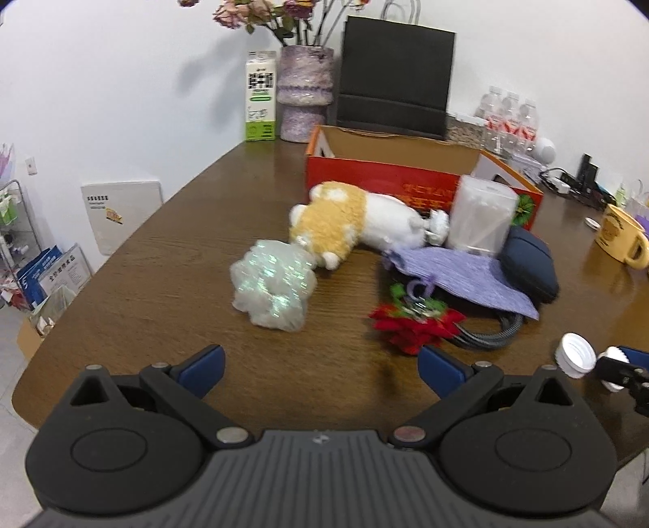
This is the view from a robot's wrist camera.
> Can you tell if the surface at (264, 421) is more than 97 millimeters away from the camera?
yes
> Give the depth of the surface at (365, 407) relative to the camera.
~17.2 centimeters
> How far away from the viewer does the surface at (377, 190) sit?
~34.7 centimeters
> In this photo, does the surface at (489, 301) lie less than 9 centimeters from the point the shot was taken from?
no
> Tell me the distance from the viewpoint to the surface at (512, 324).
~21.1 centimeters
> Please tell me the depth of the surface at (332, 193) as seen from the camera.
~28.1 centimeters
